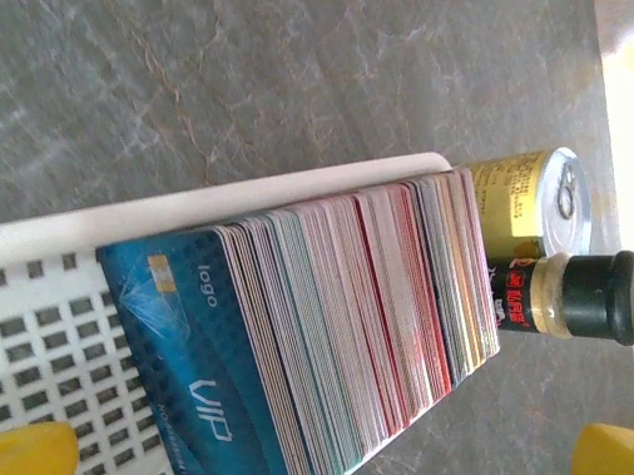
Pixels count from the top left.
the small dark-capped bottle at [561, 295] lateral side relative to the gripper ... Right.
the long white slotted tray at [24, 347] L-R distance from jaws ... Left by 87 mm.
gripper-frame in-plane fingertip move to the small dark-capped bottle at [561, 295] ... Right by 102 mm / down by 32 mm.
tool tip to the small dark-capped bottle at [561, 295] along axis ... 115 mm.
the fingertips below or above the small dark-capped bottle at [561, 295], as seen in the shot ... Below.
